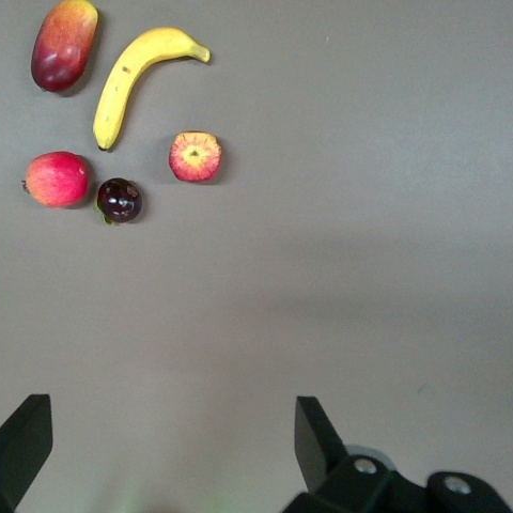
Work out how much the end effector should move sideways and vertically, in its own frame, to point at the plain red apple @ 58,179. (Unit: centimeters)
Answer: 17.0 cm to the left, then 13.5 cm up
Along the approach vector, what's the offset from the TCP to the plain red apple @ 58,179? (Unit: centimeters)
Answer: 37.6 cm
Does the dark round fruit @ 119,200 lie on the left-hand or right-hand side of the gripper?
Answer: left
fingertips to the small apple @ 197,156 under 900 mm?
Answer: yes
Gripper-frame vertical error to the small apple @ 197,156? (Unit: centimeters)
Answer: 16.2 cm up
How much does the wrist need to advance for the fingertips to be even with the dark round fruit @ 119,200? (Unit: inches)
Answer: 15.4 in
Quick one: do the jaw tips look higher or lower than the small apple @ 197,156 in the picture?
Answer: lower
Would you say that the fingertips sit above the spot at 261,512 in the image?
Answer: yes
